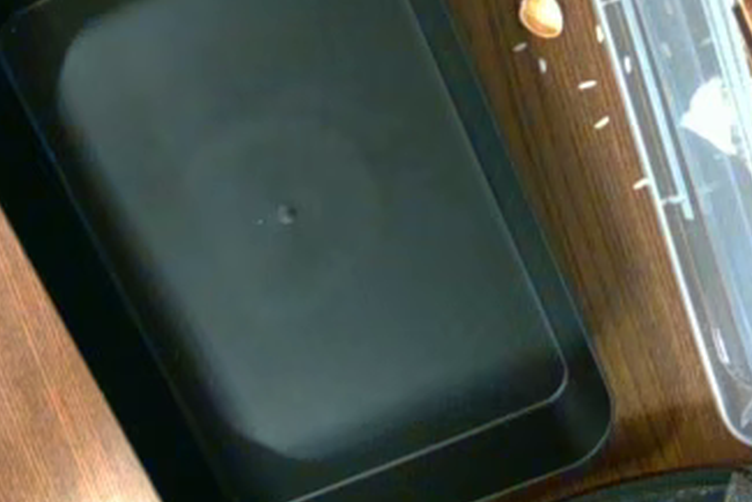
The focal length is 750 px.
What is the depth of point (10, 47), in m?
0.32
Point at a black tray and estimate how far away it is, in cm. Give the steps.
Location: (193, 56)
Edges: (56, 300), (487, 108)
Size in pixels = sqrt((487 - 56)^2 + (300 - 108)^2) = 472 px
True size: about 19.2 cm
Distance = focal length * true size / size in pixels = 750 * 19.2 / 472 = 30.5 cm
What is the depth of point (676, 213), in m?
0.31
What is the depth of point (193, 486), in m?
0.34
